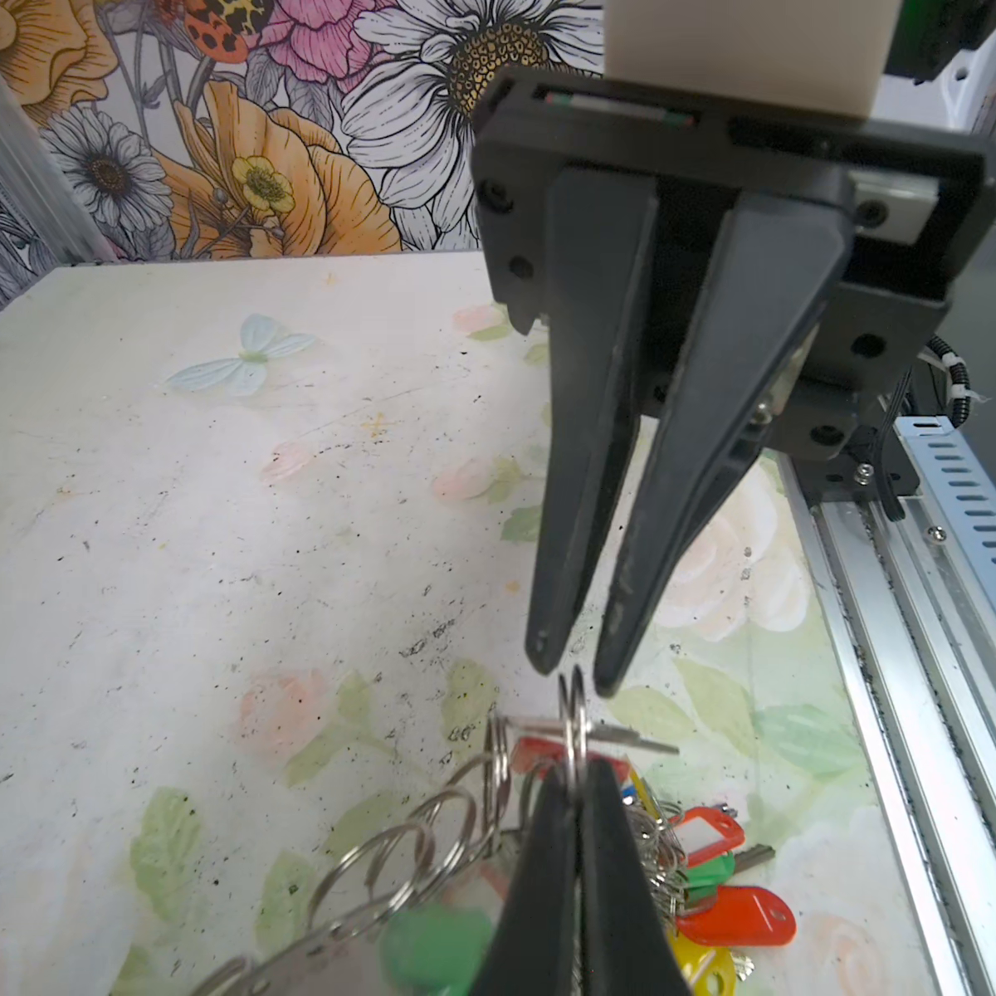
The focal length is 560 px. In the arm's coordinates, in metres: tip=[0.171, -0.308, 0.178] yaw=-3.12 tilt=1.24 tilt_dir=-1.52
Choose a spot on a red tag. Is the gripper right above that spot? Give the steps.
Red tag: at (746, 918)
Where the gripper would land: (608, 948)
Gap right in the picture: about 0.052 m
Gap up in the picture: about 0.006 m
Picture right, in the arm's axes = (cos(yaw), sin(yaw)) = (cos(-3.12), sin(-3.12)) = (-1.000, -0.022)
Picture up, in the arm's axes = (-sin(yaw), cos(yaw)) = (0.022, -1.000)
Move = gap right * picture right + gap up * picture up = 0.052 * (-1.000, -0.022) + 0.006 * (0.022, -1.000) = (-0.052, -0.007) m
Target = tip + move = (0.171, -0.308) + (-0.052, -0.007) = (0.119, -0.315) m
Distance to move = sqrt((-0.052)^2 + (-0.007)^2) = 0.052 m
Lined up (within 0.02 m)? 0.052 >= 0.02, so no
